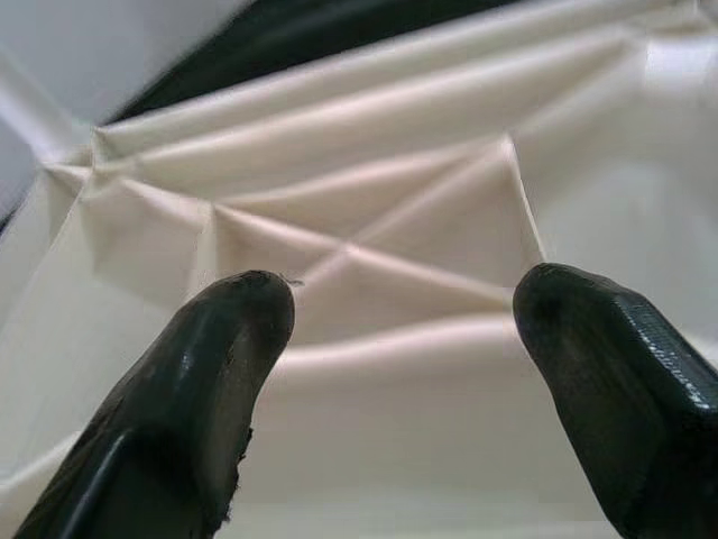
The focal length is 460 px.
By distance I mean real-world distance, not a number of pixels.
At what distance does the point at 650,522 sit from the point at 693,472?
0.01m

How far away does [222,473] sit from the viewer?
0.07 metres

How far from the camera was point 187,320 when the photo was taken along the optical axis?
0.07 meters

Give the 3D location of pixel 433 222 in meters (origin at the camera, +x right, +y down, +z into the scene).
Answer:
(0.038, -0.023, 0.227)

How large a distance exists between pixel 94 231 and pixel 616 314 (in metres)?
0.35

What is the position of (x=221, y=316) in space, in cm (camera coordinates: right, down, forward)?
(-2.2, 0.8, 7.1)

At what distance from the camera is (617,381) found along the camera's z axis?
0.06 meters

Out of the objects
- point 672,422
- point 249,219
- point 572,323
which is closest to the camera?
point 672,422

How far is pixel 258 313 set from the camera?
0.08 metres

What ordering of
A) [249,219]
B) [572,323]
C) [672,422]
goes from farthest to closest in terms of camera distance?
[249,219] > [572,323] > [672,422]

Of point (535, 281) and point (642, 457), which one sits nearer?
point (642, 457)

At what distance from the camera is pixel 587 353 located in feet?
0.23

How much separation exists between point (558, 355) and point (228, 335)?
0.193 feet

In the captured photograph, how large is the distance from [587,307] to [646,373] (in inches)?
0.57

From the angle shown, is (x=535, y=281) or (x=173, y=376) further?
(x=535, y=281)

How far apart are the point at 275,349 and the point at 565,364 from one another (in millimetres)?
56

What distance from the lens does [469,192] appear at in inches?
9.02

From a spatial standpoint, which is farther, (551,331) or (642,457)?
(551,331)

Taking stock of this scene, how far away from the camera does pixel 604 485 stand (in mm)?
68

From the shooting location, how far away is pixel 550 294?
8.3 cm

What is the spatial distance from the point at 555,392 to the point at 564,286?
0.068 ft

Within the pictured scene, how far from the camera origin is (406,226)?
231 mm

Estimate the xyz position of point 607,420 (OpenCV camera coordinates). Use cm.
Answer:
(3.8, 2.3, 6.7)
